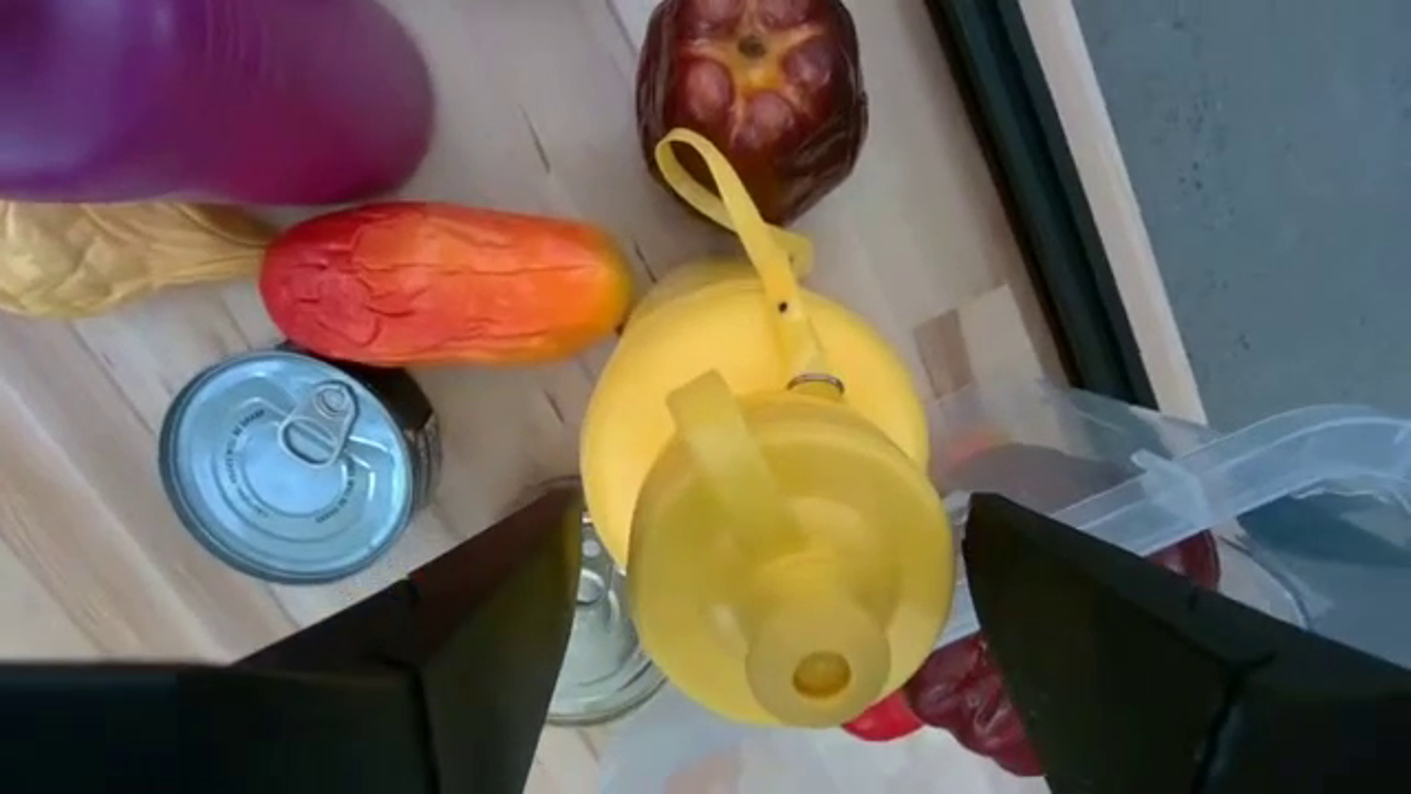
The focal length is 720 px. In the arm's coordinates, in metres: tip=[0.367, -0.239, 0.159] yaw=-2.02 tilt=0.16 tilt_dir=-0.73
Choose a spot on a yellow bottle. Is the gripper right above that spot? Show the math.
Yellow bottle: at (766, 510)
Going straight down, the gripper lands at: (775, 520)
Gap right in the image ≈ -0.005 m
Gap up in the image ≈ 0.010 m
Image right, in the arm's axes = (cos(yaw), sin(yaw)) = (cos(-2.02), sin(-2.02)) = (-0.434, -0.901)
Image up, in the arm's axes = (-sin(yaw), cos(yaw)) = (0.901, -0.434)
Move = gap right * image right + gap up * image up = -0.005 * (-0.434, -0.901) + 0.010 * (0.901, -0.434) = (0.011, 0.000) m
Target = tip + move = (0.367, -0.239) + (0.011, 0.000) = (0.378, -0.239) m
Distance to move = sqrt(0.011^2 + 0.000^2) = 0.011 m
Lined up (within 0.02 m)? 0.011 < 0.02, so yes
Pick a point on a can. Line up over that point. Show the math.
Can: at (300, 440)
Going straight down, the gripper lands at: (775, 520)
Gap right in the image ≈ -0.144 m
Gap up in the image ≈ -0.024 m (as if seen from straight overhead; perspective puts the point's pixel above the landing spot)
Image right, in the arm's axes = (cos(yaw), sin(yaw)) = (cos(-2.02), sin(-2.02)) = (-0.434, -0.901)
Image up, in the arm's axes = (-sin(yaw), cos(yaw)) = (0.901, -0.434)
Move = gap right * image right + gap up * image up = -0.144 * (-0.434, -0.901) + (-0.024) * (0.901, -0.434) = (0.041, 0.140) m
Target = tip + move = (0.367, -0.239) + (0.041, 0.140) = (0.408, -0.099) m
Distance to move = sqrt(0.041^2 + 0.140^2) = 0.146 m
Lined up before moving (within 0.02 m)? 0.146 >= 0.02, so no
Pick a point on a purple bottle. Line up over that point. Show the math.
Purple bottle: at (217, 100)
Going straight down, the gripper lands at: (775, 520)
Gap right in the image ≈ -0.106 m
Gap up in the image ≈ 0.070 m
Image right, in the arm's axes = (cos(yaw), sin(yaw)) = (cos(-2.02), sin(-2.02)) = (-0.434, -0.901)
Image up, in the arm's axes = (-sin(yaw), cos(yaw)) = (0.901, -0.434)
Move = gap right * image right + gap up * image up = -0.106 * (-0.434, -0.901) + 0.070 * (0.901, -0.434) = (0.109, 0.065) m
Target = tip + move = (0.367, -0.239) + (0.109, 0.065) = (0.476, -0.174) m
Distance to move = sqrt(0.109^2 + 0.065^2) = 0.127 m
Lined up before moving (within 0.02 m)? 0.127 >= 0.02, so no
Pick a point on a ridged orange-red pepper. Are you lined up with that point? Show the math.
Ridged orange-red pepper: at (413, 283)
Going straight down, the gripper lands at: (775, 520)
Gap right in the image ≈ -0.093 m
Gap up in the image ≈ 0.030 m
Image right, in the arm's axes = (cos(yaw), sin(yaw)) = (cos(-2.02), sin(-2.02)) = (-0.434, -0.901)
Image up, in the arm's axes = (-sin(yaw), cos(yaw)) = (0.901, -0.434)
Move = gap right * image right + gap up * image up = -0.093 * (-0.434, -0.901) + 0.030 * (0.901, -0.434) = (0.067, 0.071) m
Target = tip + move = (0.367, -0.239) + (0.067, 0.071) = (0.434, -0.168) m
Distance to move = sqrt(0.067^2 + 0.071^2) = 0.098 m
Lined up (within 0.02 m)? 0.098 >= 0.02, so no
